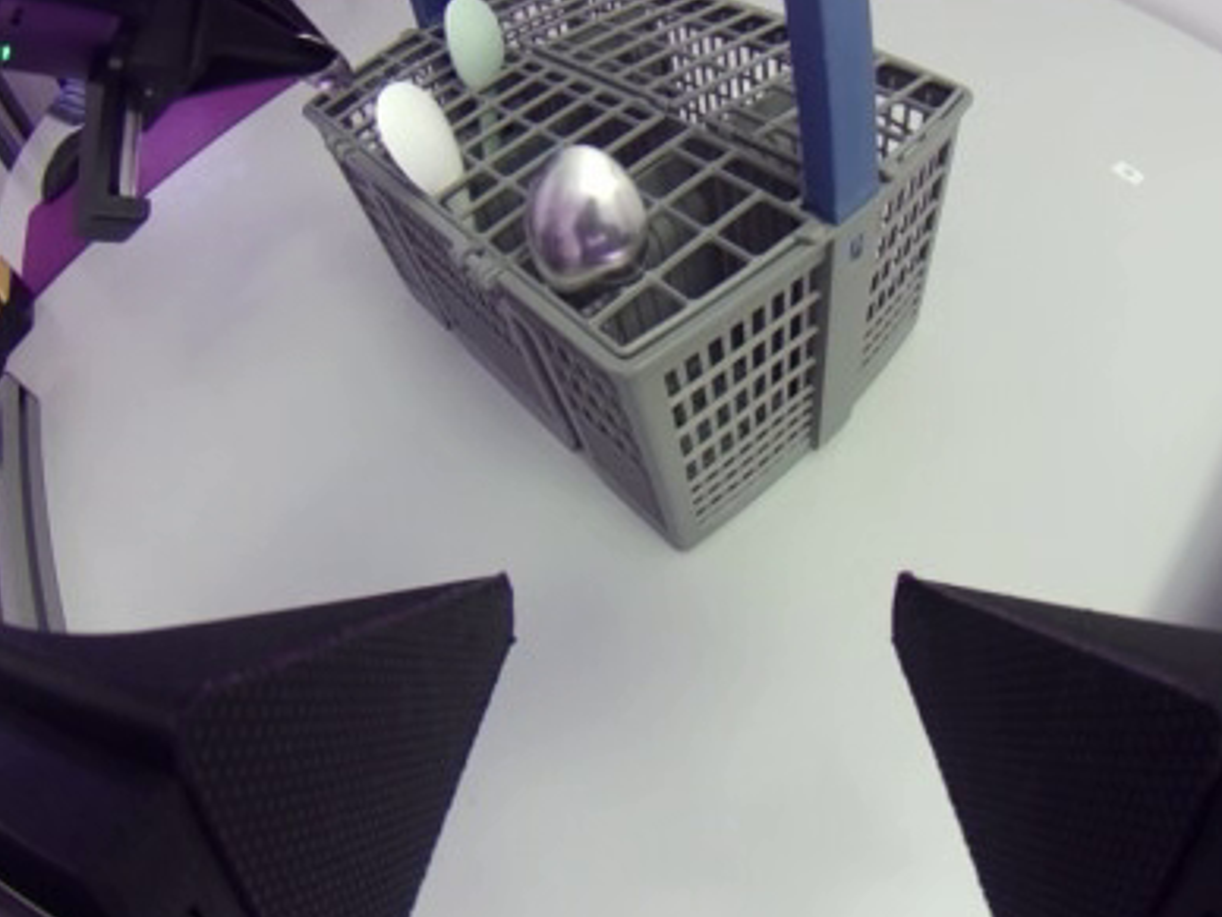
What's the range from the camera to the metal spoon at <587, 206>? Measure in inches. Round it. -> 6in.
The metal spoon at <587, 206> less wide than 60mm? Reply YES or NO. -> YES.
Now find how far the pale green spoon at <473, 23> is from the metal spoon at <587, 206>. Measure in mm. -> 119mm.
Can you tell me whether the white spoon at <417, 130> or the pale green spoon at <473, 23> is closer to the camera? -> The white spoon.
